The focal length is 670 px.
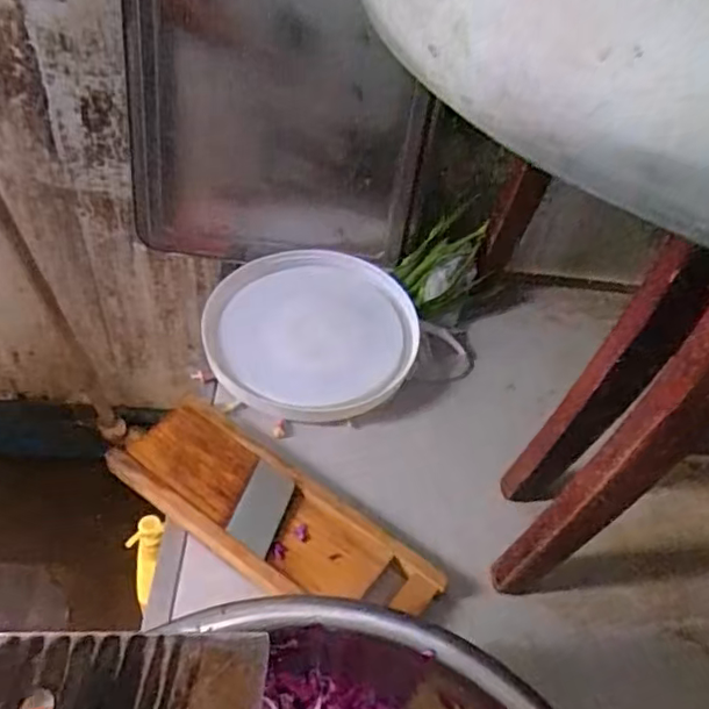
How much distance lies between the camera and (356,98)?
76.4 centimetres

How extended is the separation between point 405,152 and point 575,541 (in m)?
0.48

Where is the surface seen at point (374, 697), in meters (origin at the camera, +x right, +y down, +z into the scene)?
(0.014, 0.235, 0.462)

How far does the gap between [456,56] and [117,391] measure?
943 mm

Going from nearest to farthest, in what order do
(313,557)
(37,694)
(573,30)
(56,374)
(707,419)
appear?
1. (37,694)
2. (573,30)
3. (707,419)
4. (313,557)
5. (56,374)

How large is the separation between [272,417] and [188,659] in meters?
0.47

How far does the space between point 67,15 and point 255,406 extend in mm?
440

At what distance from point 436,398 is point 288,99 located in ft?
1.28

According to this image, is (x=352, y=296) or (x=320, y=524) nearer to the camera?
(x=320, y=524)

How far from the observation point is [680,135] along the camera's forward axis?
0.672 feet

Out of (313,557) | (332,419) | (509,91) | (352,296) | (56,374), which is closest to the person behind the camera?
(509,91)

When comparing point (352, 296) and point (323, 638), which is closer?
point (323, 638)

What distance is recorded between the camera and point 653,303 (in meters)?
0.47

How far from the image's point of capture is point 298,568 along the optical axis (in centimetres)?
56.0

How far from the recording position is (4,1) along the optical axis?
673 millimetres

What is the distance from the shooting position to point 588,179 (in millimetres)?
244

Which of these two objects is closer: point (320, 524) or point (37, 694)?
point (37, 694)

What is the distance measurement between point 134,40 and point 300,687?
0.65 metres

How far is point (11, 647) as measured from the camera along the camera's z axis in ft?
0.56

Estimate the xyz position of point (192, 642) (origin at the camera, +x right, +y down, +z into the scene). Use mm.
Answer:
(-51, 91, 213)

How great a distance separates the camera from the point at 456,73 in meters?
0.27

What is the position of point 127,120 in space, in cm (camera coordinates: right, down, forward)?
(-26.3, -27.2, 78.2)

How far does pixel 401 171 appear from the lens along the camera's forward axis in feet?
2.66
